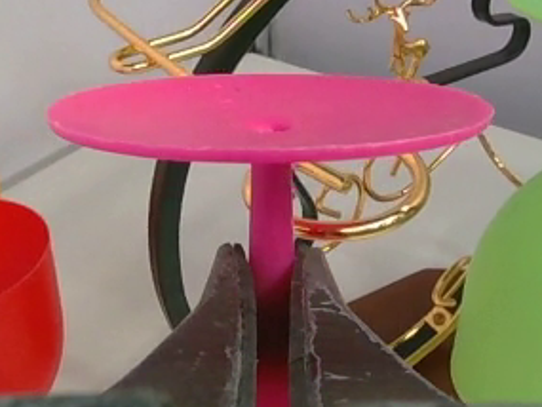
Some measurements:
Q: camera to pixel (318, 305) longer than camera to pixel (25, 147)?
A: Nope.
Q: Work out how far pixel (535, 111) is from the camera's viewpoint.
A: ~727 millimetres.
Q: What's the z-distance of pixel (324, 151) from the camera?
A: ~108 millimetres.
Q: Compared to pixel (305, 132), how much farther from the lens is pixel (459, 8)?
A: ~610 millimetres.
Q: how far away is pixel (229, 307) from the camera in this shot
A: ~112 millimetres.
